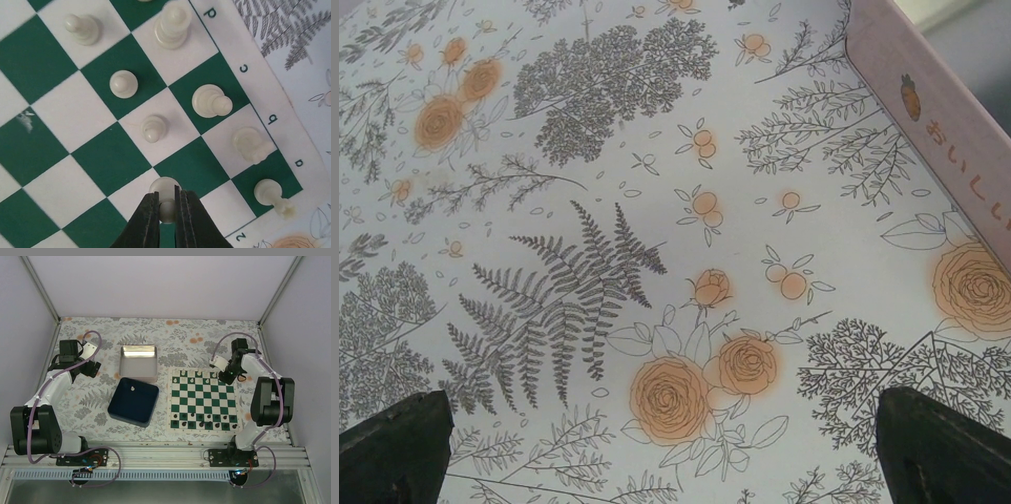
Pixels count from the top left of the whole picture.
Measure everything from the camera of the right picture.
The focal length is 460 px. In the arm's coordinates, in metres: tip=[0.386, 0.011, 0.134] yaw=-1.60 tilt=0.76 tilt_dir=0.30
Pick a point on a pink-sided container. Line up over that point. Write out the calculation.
Pink-sided container: pixel (982, 199)
Spot straight below the gripper: (740, 393)
Gap right in the image ≈ 0.102 m
Gap up in the image ≈ 0.073 m
Image right, in the arm's axes = (cos(yaw), sin(yaw)) = (cos(-1.60), sin(-1.60)) = (-0.029, -1.000)
Image up, in the arm's axes = (-sin(yaw), cos(yaw)) = (1.000, -0.029)
Move = gap right × image right + gap up × image up = 0.102 × (-0.029, -1.000) + 0.073 × (1.000, -0.029) = (0.070, -0.104) m
Target = tip + move = (0.386, 0.011) + (0.070, -0.104) = (0.456, -0.093) m
Length of the move = √(0.070² + (-0.104)²) = 0.125 m
Lined up before moving (within 0.02 m)? 0.125 ≥ 0.02, so no
